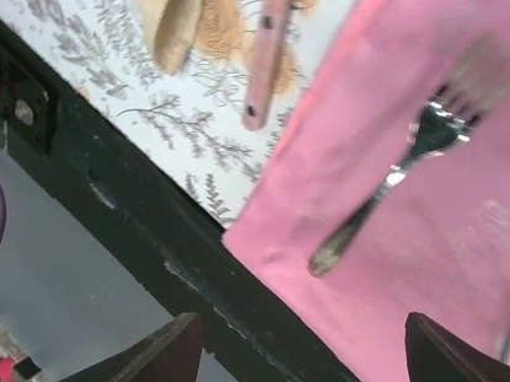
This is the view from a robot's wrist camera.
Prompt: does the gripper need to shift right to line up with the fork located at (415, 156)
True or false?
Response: True

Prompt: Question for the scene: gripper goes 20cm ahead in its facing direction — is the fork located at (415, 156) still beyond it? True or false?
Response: False

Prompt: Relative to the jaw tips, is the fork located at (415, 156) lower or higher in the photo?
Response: Higher

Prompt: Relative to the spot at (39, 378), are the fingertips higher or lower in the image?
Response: Higher

